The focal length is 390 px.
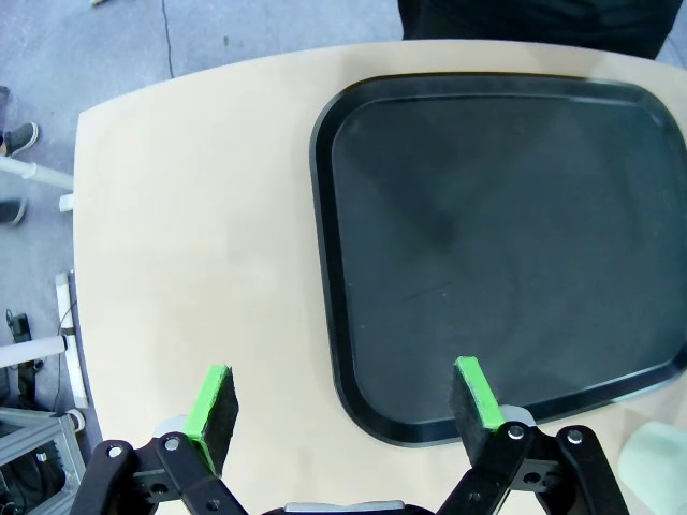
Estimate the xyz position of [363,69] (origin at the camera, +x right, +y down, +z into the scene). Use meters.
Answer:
(0.015, -0.148, 0.272)

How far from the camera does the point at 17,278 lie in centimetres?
120.8

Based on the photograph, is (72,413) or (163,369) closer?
(163,369)

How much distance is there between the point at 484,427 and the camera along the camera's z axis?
0.314ft

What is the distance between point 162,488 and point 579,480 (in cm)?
10.8

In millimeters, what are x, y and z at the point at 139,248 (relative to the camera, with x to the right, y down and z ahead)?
(-159, -12, 275)

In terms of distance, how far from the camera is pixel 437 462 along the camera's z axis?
26.1cm

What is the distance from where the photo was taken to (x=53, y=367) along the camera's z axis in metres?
1.199

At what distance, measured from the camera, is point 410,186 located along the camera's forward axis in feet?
0.877

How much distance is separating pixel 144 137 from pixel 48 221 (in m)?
1.360

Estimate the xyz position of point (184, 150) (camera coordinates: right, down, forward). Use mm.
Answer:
(-123, -88, 277)

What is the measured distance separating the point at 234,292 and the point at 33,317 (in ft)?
4.928

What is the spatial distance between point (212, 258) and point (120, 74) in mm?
1417

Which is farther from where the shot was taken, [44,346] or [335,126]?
[44,346]

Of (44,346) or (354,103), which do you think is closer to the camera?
(354,103)

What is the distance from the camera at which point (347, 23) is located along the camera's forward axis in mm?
1157

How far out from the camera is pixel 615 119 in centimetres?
26.2

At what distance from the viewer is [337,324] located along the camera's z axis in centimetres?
25.7

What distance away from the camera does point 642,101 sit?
0.847ft

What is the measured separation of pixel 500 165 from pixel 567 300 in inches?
4.47

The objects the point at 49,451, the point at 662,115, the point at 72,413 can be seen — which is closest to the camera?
the point at 662,115

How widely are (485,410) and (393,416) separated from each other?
0.571 ft

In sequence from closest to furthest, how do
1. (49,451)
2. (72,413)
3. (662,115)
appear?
(662,115) → (49,451) → (72,413)
